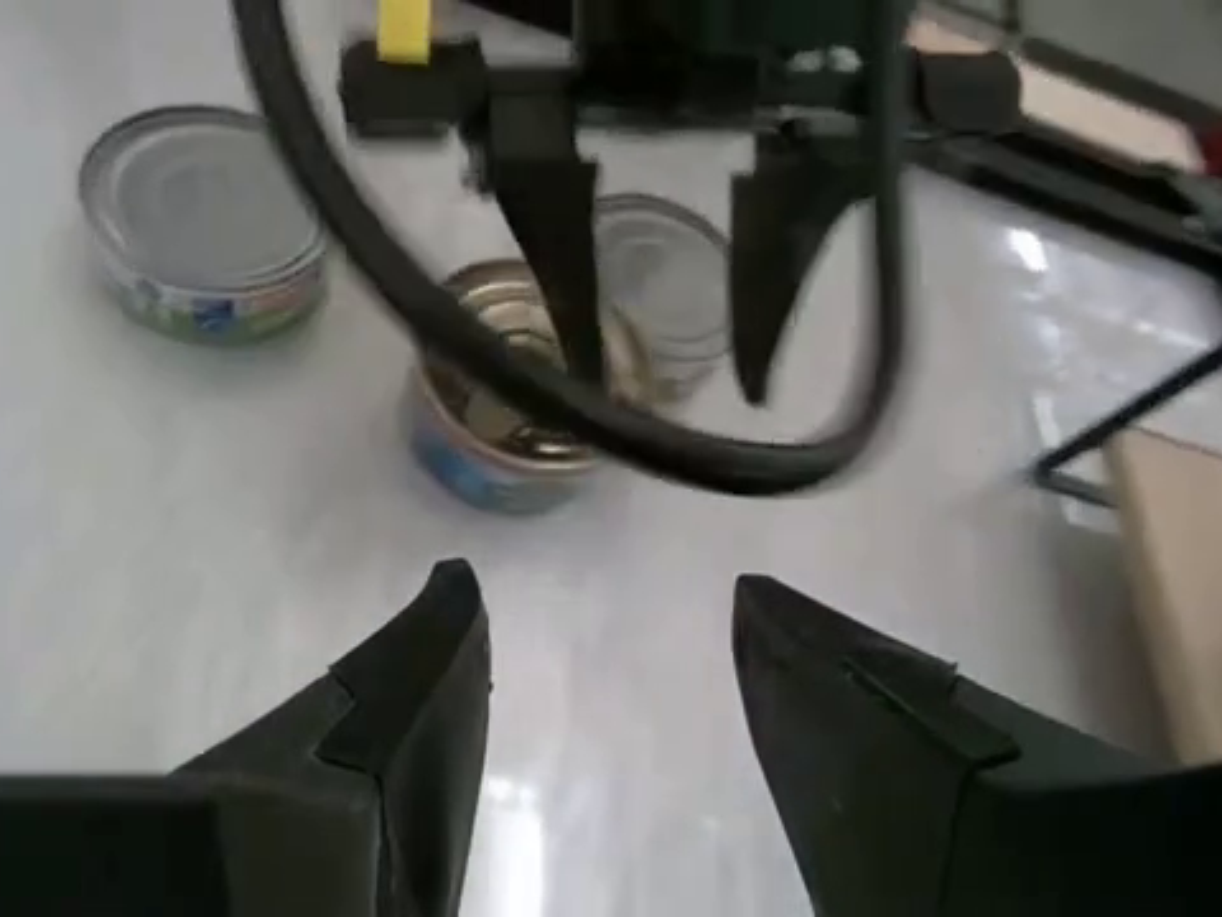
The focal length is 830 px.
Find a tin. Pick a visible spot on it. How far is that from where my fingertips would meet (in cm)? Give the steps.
Where the fingertips would meet: at (624, 607), depth: about 10.9 cm
Tin: at (210, 240), depth: about 27.8 cm
Forward = object depth - fingertip depth = 27.8 - 10.9 = 16.9 cm
Right of the fingertips: about -12.3 cm
Down from the fingertips: about -9.4 cm
Distance = sqrt(forward^2 + right^2 + down^2) = sqrt(16.9^2 + (-12.3)^2 + (-9.4)^2) = 22.9 cm
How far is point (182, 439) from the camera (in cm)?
27.5
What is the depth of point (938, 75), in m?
0.22
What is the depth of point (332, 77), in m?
0.39
